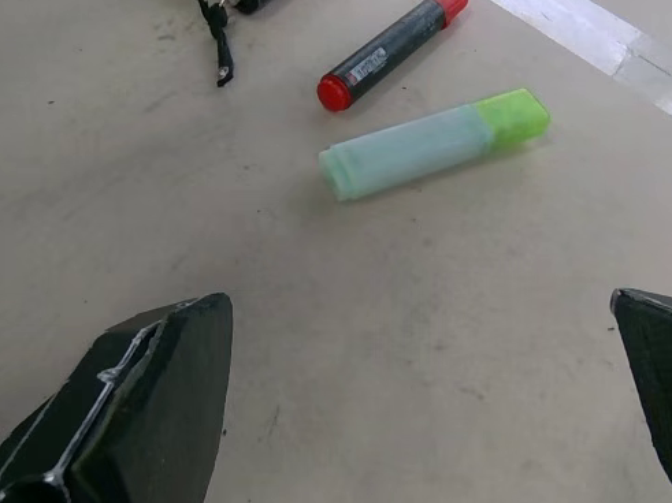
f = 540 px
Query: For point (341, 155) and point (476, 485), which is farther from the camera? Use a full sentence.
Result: Checking point (341, 155) against point (476, 485), the farther from the camera turns out to be point (341, 155).
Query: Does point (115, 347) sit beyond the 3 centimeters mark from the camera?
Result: yes
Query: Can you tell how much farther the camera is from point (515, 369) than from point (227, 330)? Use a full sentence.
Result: The difference in camera distance, point (515, 369) minus point (227, 330), is 7.8 centimeters.
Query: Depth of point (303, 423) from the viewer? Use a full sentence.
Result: In camera coordinates, point (303, 423) has a depth of 16.3 centimeters.
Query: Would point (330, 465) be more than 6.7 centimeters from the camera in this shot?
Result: yes
